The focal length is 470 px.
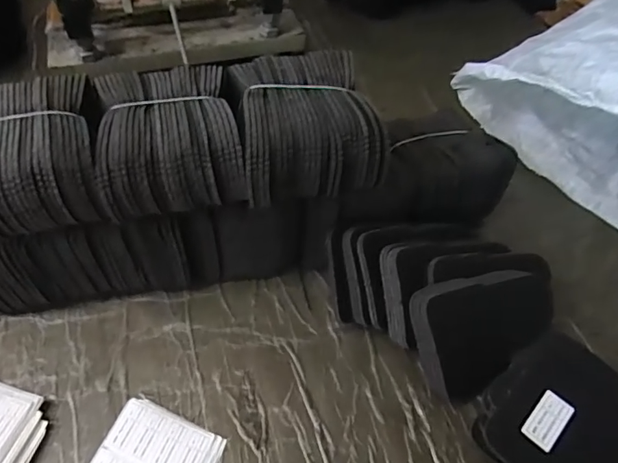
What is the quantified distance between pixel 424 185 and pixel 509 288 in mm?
122

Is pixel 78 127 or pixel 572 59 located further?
pixel 572 59

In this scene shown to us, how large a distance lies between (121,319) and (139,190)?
155mm

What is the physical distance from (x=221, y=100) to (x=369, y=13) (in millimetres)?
521

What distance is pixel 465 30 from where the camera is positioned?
2.495ft

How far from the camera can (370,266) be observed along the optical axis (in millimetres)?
427

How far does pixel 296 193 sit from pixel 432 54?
0.451m

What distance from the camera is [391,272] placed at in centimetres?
41.5

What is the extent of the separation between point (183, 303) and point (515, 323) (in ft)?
1.032

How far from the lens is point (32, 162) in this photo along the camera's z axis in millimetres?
333

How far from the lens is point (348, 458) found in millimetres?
387

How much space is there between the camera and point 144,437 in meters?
0.380

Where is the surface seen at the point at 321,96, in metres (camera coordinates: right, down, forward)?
(0.010, -0.115, 0.401)

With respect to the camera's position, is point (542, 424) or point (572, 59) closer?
point (542, 424)

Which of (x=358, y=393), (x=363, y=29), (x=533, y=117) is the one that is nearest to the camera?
(x=358, y=393)

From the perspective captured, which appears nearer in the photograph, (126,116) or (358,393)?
(126,116)

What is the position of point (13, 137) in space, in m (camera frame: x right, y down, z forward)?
(-0.225, -0.072, 0.342)

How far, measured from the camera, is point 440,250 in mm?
435

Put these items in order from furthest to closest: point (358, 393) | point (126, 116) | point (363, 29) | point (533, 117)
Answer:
point (363, 29) → point (533, 117) → point (358, 393) → point (126, 116)

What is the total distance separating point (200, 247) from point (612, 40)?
503 mm

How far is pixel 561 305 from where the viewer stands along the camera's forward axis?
0.491 metres

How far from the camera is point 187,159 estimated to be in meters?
0.360

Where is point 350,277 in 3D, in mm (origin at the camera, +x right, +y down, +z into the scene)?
(38, 43, 438)
